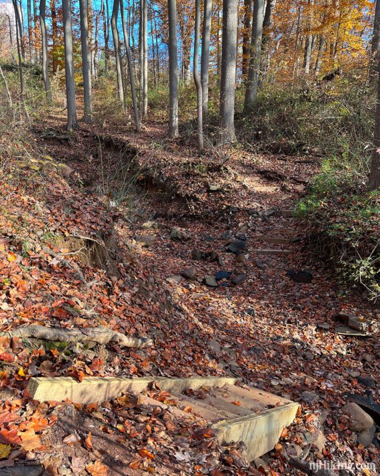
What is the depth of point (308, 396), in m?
4.023
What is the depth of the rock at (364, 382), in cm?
454.7
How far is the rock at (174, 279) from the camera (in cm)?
724.2
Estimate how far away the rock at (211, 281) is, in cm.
740.2
